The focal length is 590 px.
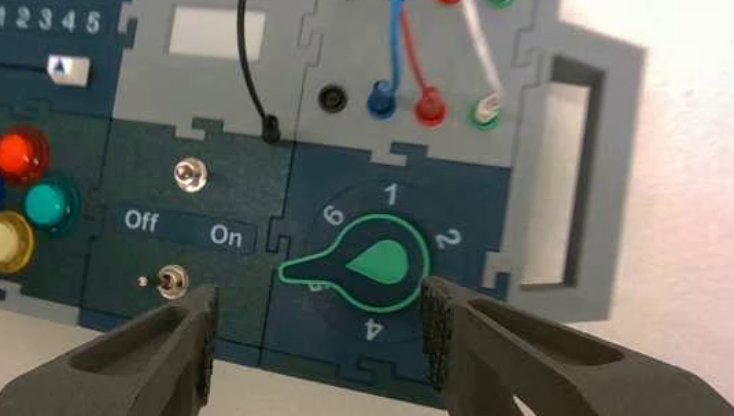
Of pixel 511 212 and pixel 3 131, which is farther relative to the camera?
pixel 3 131

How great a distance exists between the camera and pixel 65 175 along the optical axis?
0.288 metres

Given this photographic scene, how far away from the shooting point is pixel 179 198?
0.280m

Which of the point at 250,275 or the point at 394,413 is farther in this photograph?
the point at 394,413

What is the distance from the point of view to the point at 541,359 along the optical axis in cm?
9.6

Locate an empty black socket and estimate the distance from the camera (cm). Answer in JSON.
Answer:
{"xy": [335, 96], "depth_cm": 27.3}

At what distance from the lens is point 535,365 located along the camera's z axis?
94 mm

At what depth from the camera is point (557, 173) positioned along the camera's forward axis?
316 mm

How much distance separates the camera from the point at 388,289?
24.6cm

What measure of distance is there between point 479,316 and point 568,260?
6.53 inches

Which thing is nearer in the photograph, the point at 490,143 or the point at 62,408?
the point at 62,408

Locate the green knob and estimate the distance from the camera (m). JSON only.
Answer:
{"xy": [368, 261], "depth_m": 0.248}

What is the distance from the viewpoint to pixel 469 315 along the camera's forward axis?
116mm

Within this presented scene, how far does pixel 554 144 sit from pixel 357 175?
0.113 meters

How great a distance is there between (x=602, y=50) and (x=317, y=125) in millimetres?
127

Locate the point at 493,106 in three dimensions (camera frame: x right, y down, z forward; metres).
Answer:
(0.054, -0.044, 0.262)

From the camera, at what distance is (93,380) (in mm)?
80

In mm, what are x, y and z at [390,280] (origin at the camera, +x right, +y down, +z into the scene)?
(9, 30, 246)

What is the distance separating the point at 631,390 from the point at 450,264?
0.583 feet

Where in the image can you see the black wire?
(242, 18)
